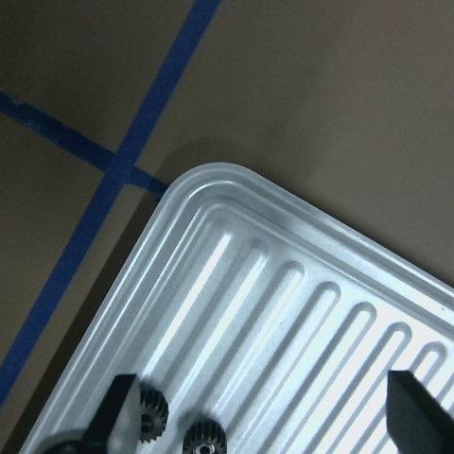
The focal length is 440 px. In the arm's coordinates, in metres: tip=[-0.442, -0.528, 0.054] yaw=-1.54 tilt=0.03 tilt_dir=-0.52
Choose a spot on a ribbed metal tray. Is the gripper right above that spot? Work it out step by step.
Ribbed metal tray: at (269, 319)
Going straight down, the gripper lands at: (251, 336)
Gap right in the picture ≈ 0.009 m
Gap up in the picture ≈ 0.008 m
Picture right, in the arm's axes = (cos(yaw), sin(yaw)) = (cos(-1.54), sin(-1.54)) = (0.031, -1.000)
Picture up, in the arm's axes = (-sin(yaw), cos(yaw)) = (1.000, 0.031)
Move = gap right · picture right + gap up · picture up = 0.009 · (0.031, -1.000) + 0.008 · (1.000, 0.031) = (0.008, -0.009) m
Goal = tip + move = (-0.442, -0.528) + (0.008, -0.009) = (-0.434, -0.537) m
Distance to move = √(0.008² + (-0.009)²) = 0.012 m
Lined up (within 0.02 m)? 0.012 < 0.02, so yes
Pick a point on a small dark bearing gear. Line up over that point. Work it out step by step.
Small dark bearing gear: at (205, 437)
Going straight down, the gripper lands at: (251, 336)
Gap right in the picture ≈ -0.022 m
Gap up in the picture ≈ -0.046 m
Picture right, in the arm's axes = (cos(yaw), sin(yaw)) = (cos(-1.54), sin(-1.54)) = (0.031, -1.000)
Picture up, in the arm's axes = (-sin(yaw), cos(yaw)) = (1.000, 0.031)
Move = gap right · picture right + gap up · picture up = -0.022 · (0.031, -1.000) + (-0.046) · (1.000, 0.031) = (-0.047, 0.021) m
Goal = tip + move = (-0.442, -0.528) + (-0.047, 0.021) = (-0.489, -0.507) m
Distance to move = √((-0.047)² + 0.021²) = 0.051 m
Lined up to begin with (within 0.02 m)? 0.051 ≥ 0.02, so no
